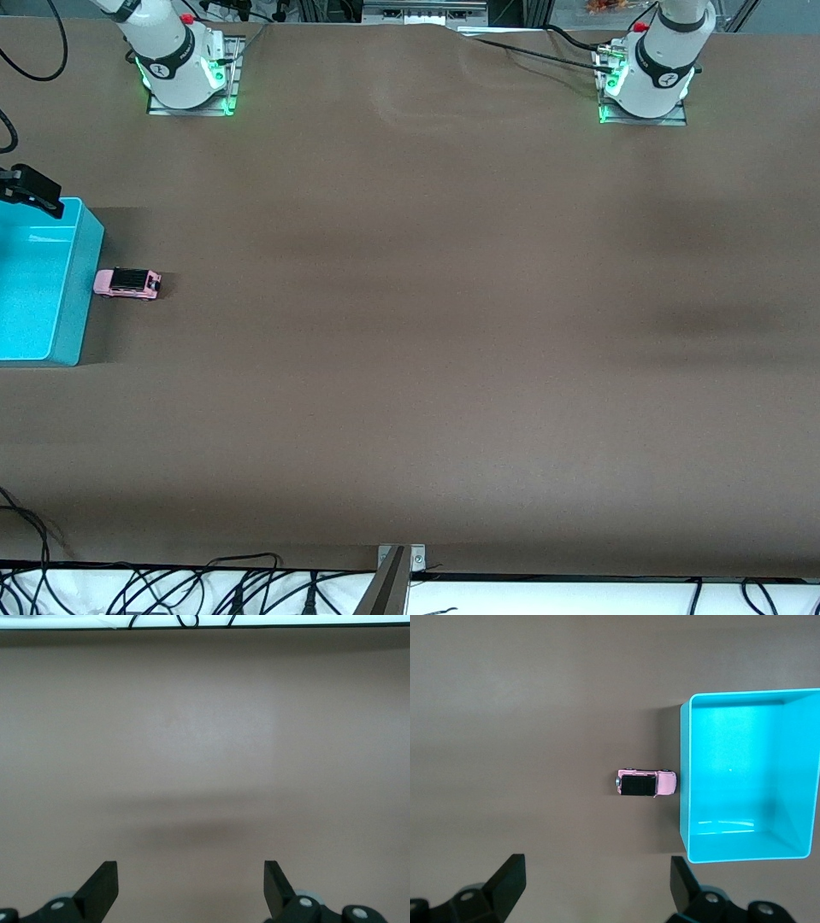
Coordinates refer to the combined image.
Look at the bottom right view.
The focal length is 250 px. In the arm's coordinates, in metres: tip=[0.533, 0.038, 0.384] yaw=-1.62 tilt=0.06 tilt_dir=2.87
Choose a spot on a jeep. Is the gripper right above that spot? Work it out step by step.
Jeep: at (645, 782)
Going straight down, the gripper lands at: (612, 770)
Error right in the image ≈ 0.065 m
Error up in the image ≈ -0.021 m
Image right, in the arm's axes = (cos(yaw), sin(yaw)) = (cos(-1.62), sin(-1.62)) = (-0.049, -0.999)
Image up, in the arm's axes = (-sin(yaw), cos(yaw)) = (0.999, -0.049)
Move = error right × image right + error up × image up = 0.065 × (-0.049, -0.999) + (-0.021) × (0.999, -0.049) = (-0.024, -0.064) m
Goal = tip + move = (0.533, 0.038) + (-0.024, -0.064) = (0.509, -0.026) m
Distance to move = √((-0.024)² + (-0.064)²) = 0.068 m
Lined up (within 0.02 m)? 0.068 ≥ 0.02, so no
